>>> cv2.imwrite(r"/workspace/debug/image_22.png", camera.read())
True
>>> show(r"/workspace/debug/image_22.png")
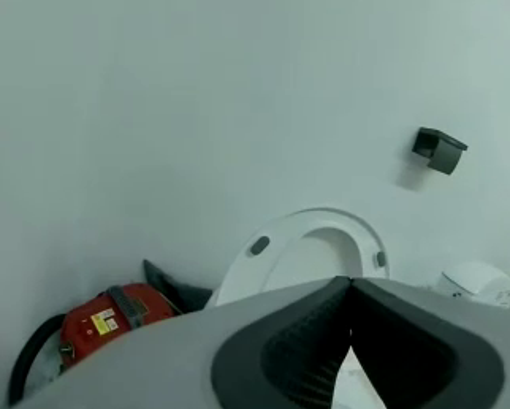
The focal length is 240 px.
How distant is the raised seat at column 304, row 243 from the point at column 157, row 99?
57.2 centimeters
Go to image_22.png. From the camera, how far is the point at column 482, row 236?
89.8 centimeters
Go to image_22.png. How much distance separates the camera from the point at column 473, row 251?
92.6 centimeters
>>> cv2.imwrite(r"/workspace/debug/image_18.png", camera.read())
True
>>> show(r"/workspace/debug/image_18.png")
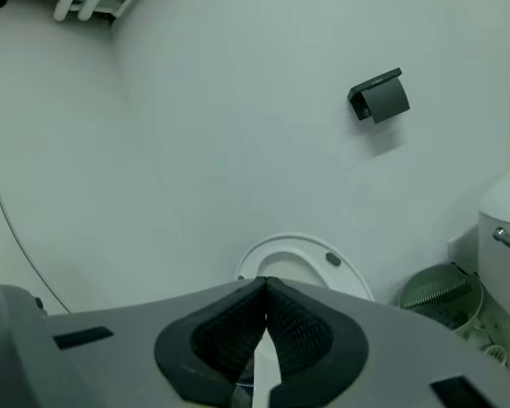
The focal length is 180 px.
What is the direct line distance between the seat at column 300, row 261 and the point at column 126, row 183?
90.1 centimeters
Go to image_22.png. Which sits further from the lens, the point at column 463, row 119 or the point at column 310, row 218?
the point at column 463, row 119
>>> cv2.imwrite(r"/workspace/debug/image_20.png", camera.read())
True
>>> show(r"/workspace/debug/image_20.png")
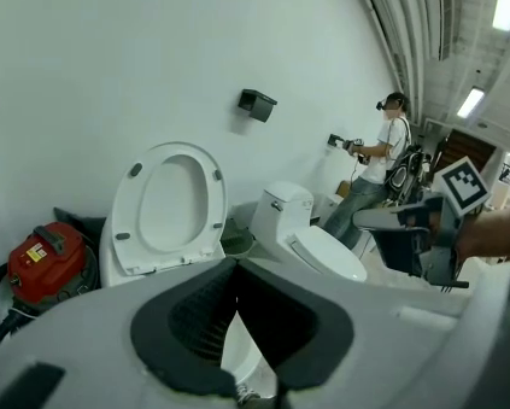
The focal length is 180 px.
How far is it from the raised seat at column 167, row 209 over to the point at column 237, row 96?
67.8 centimeters
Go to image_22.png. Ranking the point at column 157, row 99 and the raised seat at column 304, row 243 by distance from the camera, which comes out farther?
the point at column 157, row 99
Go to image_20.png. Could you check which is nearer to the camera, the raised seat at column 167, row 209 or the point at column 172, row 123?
the raised seat at column 167, row 209
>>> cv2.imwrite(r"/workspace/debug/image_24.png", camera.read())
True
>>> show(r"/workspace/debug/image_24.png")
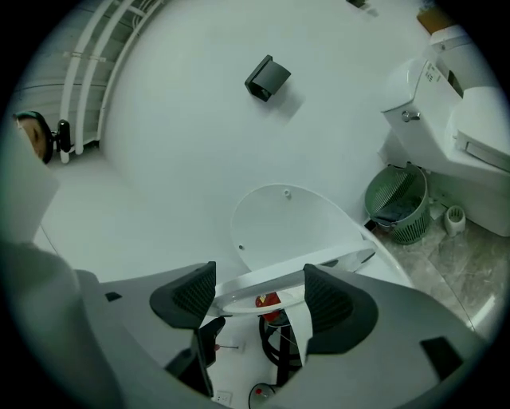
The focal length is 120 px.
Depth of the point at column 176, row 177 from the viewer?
71.9 centimeters
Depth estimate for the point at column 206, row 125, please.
56.3 centimeters
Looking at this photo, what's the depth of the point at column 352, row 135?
47.0 centimeters
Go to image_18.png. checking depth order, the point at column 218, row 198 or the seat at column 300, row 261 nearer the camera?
the seat at column 300, row 261
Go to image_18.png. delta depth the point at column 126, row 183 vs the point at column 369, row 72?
34.4 centimeters
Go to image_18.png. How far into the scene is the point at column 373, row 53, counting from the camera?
43.1 centimeters
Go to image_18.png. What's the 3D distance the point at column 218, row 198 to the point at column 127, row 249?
49.1 centimeters
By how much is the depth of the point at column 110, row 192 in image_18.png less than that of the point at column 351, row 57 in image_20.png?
56.5 centimeters
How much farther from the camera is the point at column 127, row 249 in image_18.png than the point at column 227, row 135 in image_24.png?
13.9 centimeters
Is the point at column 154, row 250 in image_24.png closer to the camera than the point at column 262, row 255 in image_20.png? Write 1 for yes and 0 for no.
1
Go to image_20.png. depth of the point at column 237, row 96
83.8 centimeters
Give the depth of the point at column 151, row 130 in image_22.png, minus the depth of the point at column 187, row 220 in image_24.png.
-15.2 centimeters
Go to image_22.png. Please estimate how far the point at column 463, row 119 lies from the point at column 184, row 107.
103.8 centimeters
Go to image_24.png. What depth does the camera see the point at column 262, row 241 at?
39.1 centimeters
